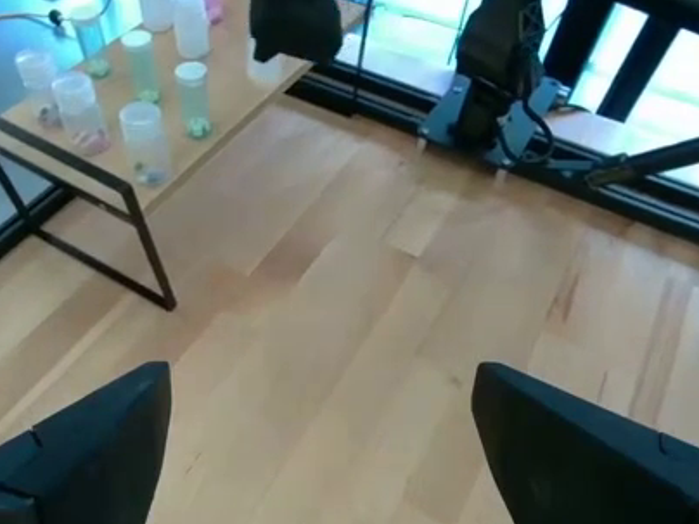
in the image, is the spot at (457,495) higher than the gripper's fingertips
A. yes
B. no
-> B
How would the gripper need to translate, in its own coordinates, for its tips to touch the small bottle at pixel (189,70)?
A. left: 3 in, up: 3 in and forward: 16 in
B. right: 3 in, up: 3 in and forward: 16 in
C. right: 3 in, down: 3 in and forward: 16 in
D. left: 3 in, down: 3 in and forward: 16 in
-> A
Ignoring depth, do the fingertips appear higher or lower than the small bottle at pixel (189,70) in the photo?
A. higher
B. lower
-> B
